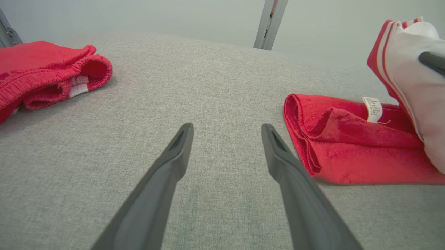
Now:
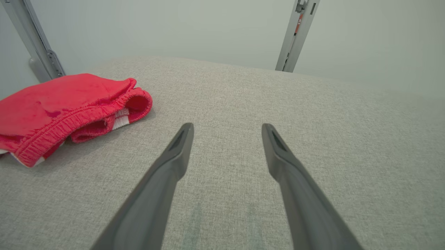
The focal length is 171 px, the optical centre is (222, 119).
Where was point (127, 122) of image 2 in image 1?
[86, 89]
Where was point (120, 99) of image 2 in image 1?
[76, 64]
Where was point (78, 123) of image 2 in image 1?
[28, 85]
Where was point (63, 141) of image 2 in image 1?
[15, 106]
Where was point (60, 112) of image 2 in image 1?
[9, 74]
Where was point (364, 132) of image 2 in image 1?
hidden
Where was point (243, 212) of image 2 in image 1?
[200, 168]
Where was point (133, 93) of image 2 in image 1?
[89, 57]
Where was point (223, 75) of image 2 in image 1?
[193, 48]
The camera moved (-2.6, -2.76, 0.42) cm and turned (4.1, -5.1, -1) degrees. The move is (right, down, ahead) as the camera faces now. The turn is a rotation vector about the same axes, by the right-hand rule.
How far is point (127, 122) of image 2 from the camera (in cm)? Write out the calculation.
Same point in image 1: (86, 89)
Lens distortion: small
Corrected for the turn = (86, 89) rotated by (-4.1, 5.1, 1) degrees = (111, 101)
Disparity in y = 101 - 122 = -21 px
Pixels from centre = 101 - 119 = -18 px
Depth = (focal length * move down - pixels from centre * move ahead) / disparity = (171 * (-2.76) - (-18) * 0.42) / (-21) = (-471.96 - (-7.56)) / (-21) = -464.4 / (-21) = 22.1 cm
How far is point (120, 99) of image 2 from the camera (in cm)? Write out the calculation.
Same point in image 1: (76, 64)
Lens distortion: too large to triangulate
Depth by eye: about 19.9 cm
